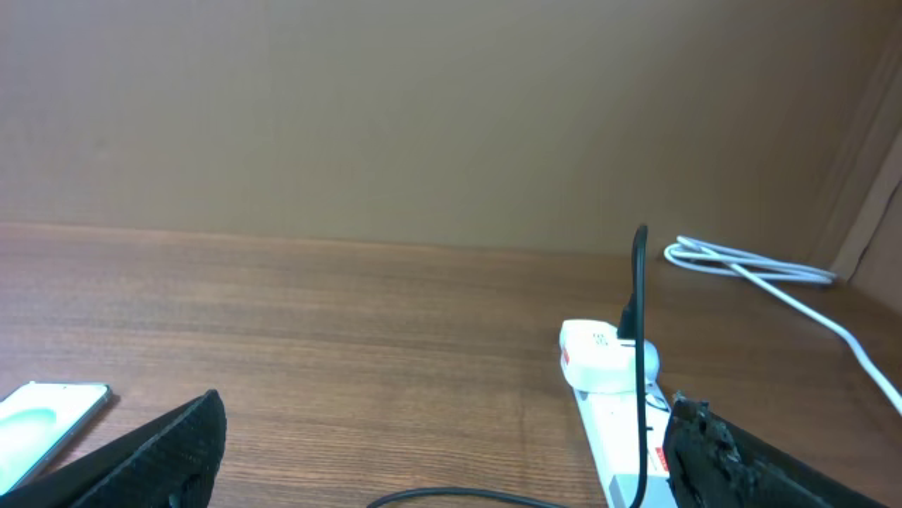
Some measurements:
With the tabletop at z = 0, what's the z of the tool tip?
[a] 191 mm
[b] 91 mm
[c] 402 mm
a
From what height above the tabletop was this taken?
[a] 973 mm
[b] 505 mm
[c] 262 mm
c
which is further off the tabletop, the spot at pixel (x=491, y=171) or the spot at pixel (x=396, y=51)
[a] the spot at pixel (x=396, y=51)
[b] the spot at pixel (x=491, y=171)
a
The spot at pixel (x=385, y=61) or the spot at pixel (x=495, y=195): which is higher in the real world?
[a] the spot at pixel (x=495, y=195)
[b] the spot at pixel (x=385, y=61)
b
